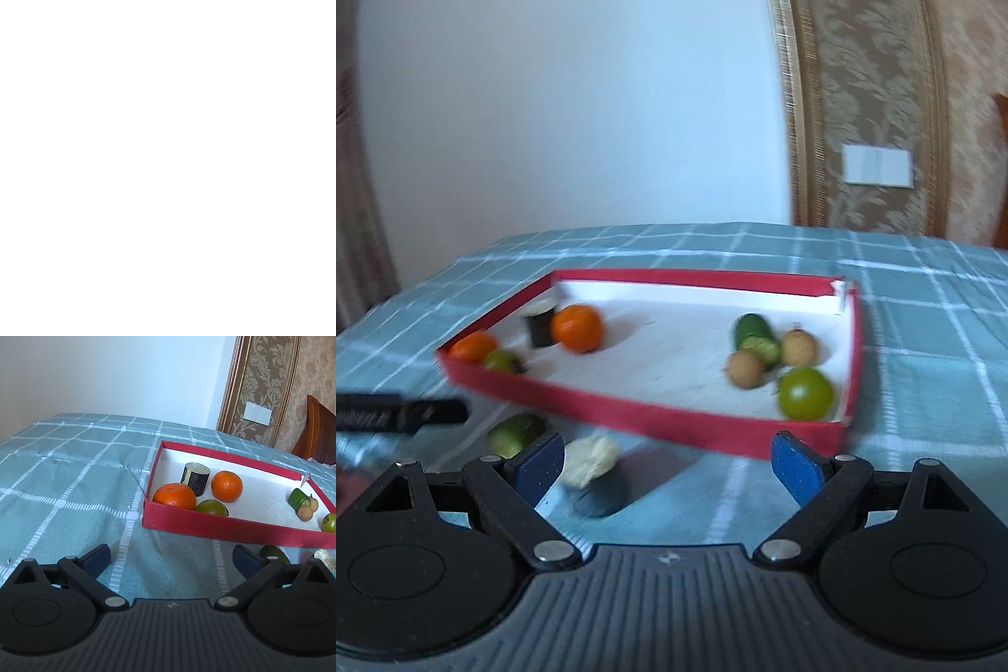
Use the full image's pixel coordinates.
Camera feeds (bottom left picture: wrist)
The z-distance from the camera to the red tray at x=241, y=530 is 182 millimeters.
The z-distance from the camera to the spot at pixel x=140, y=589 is 135 millimeters.
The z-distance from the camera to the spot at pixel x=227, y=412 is 757 millimeters.
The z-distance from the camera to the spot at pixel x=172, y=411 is 796 millimeters.
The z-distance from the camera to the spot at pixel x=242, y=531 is 183 millimeters.
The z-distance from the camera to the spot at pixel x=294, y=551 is 194 millimeters.
